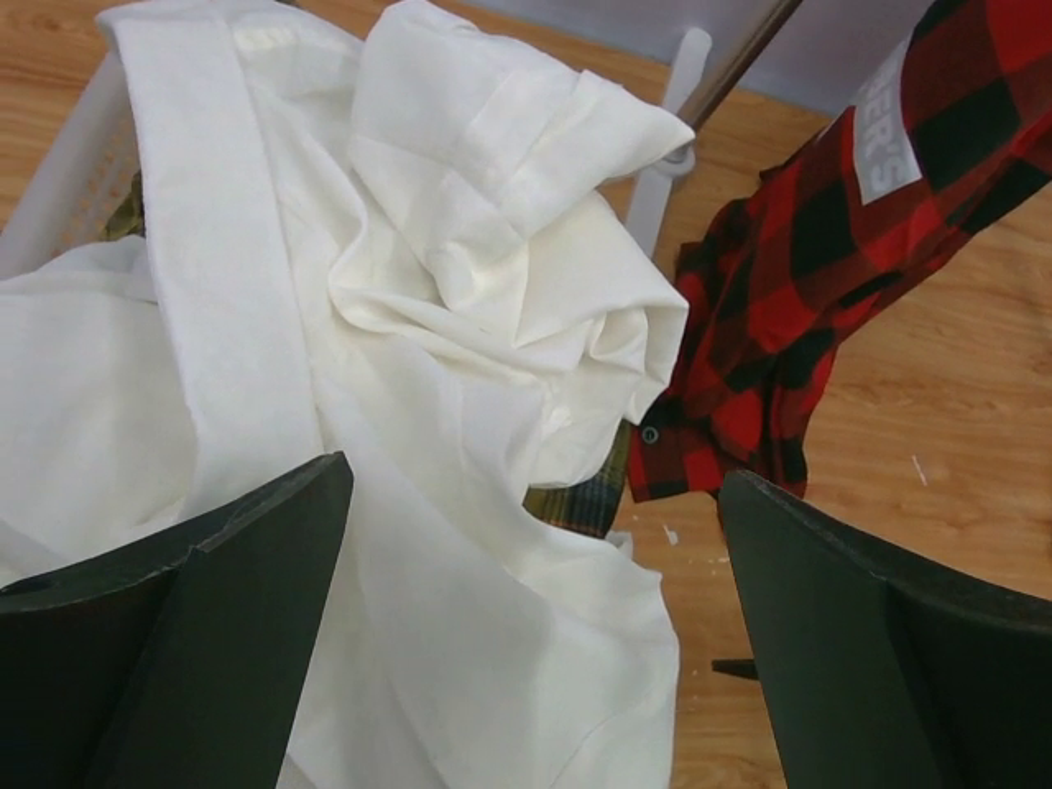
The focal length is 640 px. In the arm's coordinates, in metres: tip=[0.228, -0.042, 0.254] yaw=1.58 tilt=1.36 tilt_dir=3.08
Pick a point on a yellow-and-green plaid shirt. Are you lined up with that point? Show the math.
Yellow-and-green plaid shirt: pixel (584, 502)
Where the gripper would land if it went straight down: (479, 537)
Error right in the image ~ 0.057 m
Error up in the image ~ 0.035 m
Image right, in the arm's axes = (cos(yaw), sin(yaw)) = (cos(1.58), sin(1.58)) = (-0.009, 1.000)
Image up, in the arm's axes = (-sin(yaw), cos(yaw)) = (-1.000, -0.009)
Move = error right * image right + error up * image up = 0.057 * (-0.009, 1.000) + 0.035 * (-1.000, -0.009) = (-0.036, 0.057) m
New position = tip + move = (0.228, -0.042) + (-0.036, 0.057) = (0.192, 0.015) m
Length of the move = sqrt((-0.036)**2 + 0.057**2) = 0.067 m
Lined up (within 0.02 m)? 0.067 >= 0.02, so no
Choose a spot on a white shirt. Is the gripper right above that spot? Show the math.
White shirt: pixel (446, 314)
Where the gripper would land if it went straight down: (479, 537)
Error right in the image ~ -0.016 m
Error up in the image ~ 0.079 m
Image right, in the arm's axes = (cos(yaw), sin(yaw)) = (cos(1.58), sin(1.58)) = (-0.009, 1.000)
Image up, in the arm's axes = (-sin(yaw), cos(yaw)) = (-1.000, -0.009)
Move = error right * image right + error up * image up = -0.016 * (-0.009, 1.000) + 0.079 * (-1.000, -0.009) = (-0.079, -0.017) m
New position = tip + move = (0.228, -0.042) + (-0.079, -0.017) = (0.149, -0.059) m
Length of the move = sqrt((-0.079)**2 + (-0.017)**2) = 0.081 m
Lined up (within 0.02 m)? 0.081 >= 0.02, so no
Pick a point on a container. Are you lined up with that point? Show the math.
Container: pixel (66, 173)
Where the gripper would land if it went straight down: (479, 537)
Error right in the image ~ -0.185 m
Error up in the image ~ 0.170 m
Image right, in the arm's axes = (cos(yaw), sin(yaw)) = (cos(1.58), sin(1.58)) = (-0.009, 1.000)
Image up, in the arm's axes = (-sin(yaw), cos(yaw)) = (-1.000, -0.009)
Move = error right * image right + error up * image up = -0.185 * (-0.009, 1.000) + 0.170 * (-1.000, -0.009) = (-0.168, -0.187) m
New position = tip + move = (0.228, -0.042) + (-0.168, -0.187) = (0.060, -0.229) m
Length of the move = sqrt((-0.168)**2 + (-0.187)**2) = 0.251 m
Lined up (within 0.02 m)? 0.251 >= 0.02, so no
